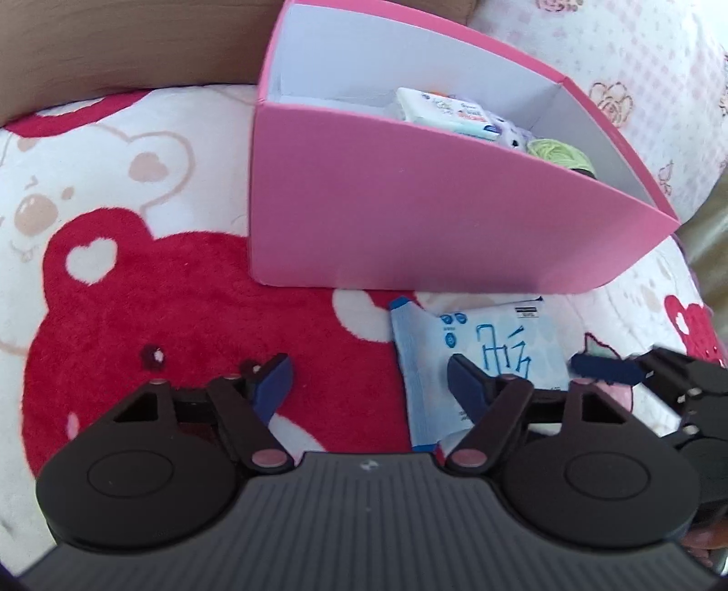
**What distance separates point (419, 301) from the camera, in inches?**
8.1

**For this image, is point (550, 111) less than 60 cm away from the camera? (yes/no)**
Yes.

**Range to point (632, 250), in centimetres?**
19.2

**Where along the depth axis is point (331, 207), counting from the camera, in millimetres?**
130

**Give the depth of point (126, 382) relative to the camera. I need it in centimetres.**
12.8

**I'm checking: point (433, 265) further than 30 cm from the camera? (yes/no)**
No.

